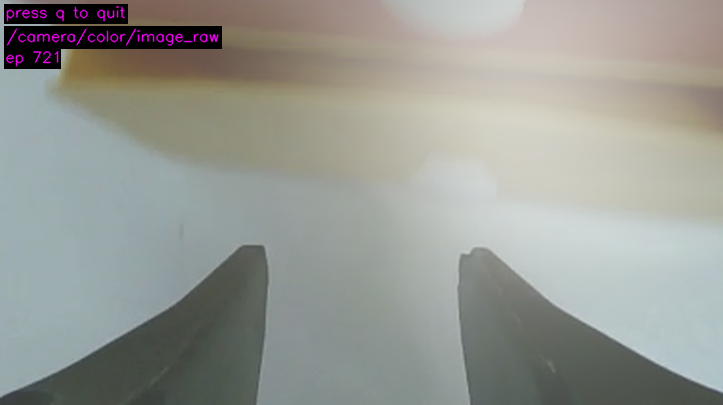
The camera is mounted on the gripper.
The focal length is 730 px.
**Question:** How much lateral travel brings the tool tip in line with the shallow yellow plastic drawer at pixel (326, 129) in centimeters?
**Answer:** Seen from the wrist camera, the shallow yellow plastic drawer at pixel (326, 129) is offset from the fingertips by 0.8 cm to the left.

